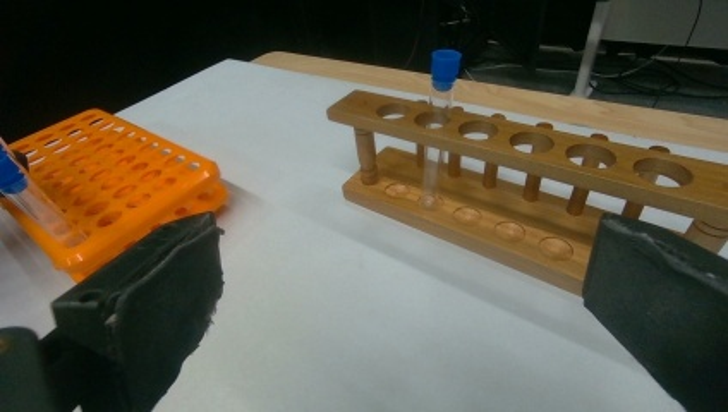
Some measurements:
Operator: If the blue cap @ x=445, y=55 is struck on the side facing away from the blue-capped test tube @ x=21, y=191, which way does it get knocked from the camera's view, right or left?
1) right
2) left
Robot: 2)
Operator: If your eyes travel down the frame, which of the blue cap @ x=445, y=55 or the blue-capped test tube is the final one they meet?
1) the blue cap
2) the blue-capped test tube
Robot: 2)
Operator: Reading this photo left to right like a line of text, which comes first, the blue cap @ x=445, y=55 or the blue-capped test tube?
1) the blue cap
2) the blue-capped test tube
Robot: 2)
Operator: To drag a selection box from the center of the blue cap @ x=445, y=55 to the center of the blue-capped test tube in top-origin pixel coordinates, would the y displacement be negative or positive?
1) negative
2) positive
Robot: 2)
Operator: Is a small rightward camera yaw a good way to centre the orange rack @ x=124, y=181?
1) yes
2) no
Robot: 2)
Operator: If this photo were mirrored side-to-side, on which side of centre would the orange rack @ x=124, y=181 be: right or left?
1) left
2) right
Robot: 2)
